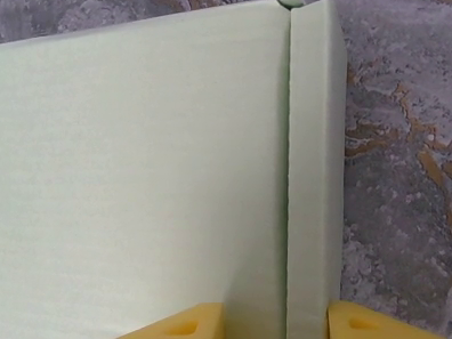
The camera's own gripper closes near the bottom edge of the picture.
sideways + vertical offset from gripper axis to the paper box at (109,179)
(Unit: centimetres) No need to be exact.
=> 4 centimeters left, 2 centimeters up.
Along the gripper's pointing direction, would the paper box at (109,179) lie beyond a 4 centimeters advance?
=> No.
